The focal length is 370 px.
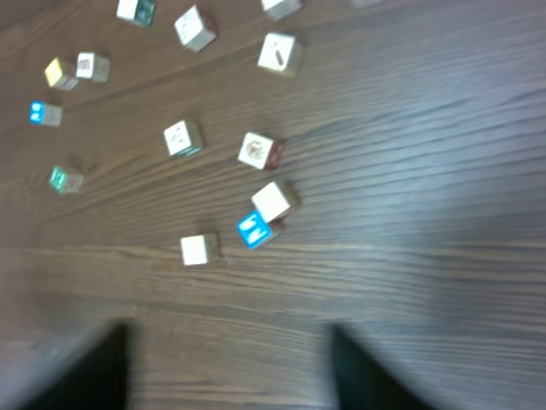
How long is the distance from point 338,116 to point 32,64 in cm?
50.8

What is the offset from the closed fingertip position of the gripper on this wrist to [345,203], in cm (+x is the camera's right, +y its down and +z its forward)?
(7.8, -3.6, 27.0)

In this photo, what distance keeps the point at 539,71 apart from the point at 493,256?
14.7 centimetres

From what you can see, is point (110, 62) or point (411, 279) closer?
point (411, 279)

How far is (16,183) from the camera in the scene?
23.11 inches

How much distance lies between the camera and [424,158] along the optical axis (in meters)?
0.33

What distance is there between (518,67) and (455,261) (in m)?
0.16

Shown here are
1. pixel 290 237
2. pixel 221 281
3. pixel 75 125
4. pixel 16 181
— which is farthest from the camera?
pixel 16 181

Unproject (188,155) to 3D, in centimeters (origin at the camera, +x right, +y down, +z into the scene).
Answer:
(-10.2, -5.9, 43.4)

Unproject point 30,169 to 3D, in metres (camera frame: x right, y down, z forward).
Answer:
(-0.400, -0.059, 0.570)

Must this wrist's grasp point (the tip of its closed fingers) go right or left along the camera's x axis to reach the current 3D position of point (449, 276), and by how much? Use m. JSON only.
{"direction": "right", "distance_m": 0.160}

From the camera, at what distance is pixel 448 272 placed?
0.33 m

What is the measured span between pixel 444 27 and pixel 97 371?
0.36 m

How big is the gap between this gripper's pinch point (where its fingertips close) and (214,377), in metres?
0.39

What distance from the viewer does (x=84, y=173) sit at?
1.692ft

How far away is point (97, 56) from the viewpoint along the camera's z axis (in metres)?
0.46

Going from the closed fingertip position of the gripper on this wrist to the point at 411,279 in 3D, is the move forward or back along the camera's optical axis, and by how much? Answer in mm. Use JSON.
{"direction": "forward", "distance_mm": 248}

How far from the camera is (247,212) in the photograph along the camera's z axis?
0.41 meters

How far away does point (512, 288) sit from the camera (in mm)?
312

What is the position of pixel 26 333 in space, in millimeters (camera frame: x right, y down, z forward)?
(-423, 220, 593)

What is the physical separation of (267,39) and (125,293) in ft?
1.21

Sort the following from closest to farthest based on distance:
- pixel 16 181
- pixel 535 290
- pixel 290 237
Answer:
pixel 535 290, pixel 290 237, pixel 16 181

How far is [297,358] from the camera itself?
0.39 metres

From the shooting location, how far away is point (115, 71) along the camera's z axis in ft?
1.57

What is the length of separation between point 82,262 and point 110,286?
6.6 centimetres

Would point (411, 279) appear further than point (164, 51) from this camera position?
No

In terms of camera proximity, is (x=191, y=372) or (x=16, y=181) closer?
(x=191, y=372)
